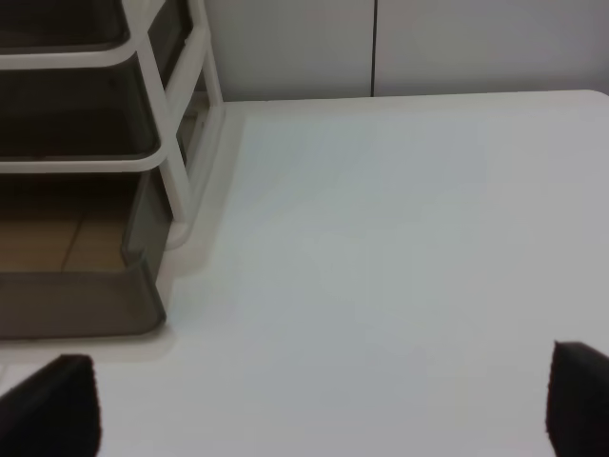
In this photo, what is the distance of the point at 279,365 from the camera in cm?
43.5

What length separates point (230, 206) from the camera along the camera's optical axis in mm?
574

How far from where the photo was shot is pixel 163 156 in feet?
1.535

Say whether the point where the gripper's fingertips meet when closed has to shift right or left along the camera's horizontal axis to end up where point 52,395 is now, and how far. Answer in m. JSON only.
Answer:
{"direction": "left", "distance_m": 0.045}

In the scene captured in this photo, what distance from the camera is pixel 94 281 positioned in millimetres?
396

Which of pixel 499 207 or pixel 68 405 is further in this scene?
pixel 499 207

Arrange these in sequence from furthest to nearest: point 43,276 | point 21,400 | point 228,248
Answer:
1. point 228,248
2. point 43,276
3. point 21,400

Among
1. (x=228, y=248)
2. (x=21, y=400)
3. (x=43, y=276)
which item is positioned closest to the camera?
(x=21, y=400)

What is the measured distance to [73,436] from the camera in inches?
4.03

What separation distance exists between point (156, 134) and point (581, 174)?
41.2 centimetres

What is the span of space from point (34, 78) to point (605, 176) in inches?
20.38

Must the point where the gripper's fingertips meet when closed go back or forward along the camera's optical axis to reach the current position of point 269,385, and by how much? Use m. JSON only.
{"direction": "forward", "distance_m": 0.304}

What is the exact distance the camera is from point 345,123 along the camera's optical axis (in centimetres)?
67.1

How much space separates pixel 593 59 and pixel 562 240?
0.327m

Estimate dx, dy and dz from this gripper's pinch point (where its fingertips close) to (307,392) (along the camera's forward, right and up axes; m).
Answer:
(0.297, -0.001, -0.085)

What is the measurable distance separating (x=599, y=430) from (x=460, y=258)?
40.8cm

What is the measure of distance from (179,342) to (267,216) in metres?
0.158

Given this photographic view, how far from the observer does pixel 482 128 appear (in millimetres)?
647

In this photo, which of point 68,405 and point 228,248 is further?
point 228,248

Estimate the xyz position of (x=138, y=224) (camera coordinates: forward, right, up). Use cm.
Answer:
(43.0, -12.3, 0.6)

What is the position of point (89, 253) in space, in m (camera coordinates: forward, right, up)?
(0.499, -0.184, -0.018)

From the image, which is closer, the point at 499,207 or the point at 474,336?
the point at 474,336

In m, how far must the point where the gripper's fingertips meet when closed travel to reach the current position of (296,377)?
0.317

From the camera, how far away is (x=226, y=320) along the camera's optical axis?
0.469 metres

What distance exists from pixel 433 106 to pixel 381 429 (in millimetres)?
420

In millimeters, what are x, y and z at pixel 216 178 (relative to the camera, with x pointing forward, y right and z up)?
(609, -92, 58)

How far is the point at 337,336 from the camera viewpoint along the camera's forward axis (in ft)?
1.481
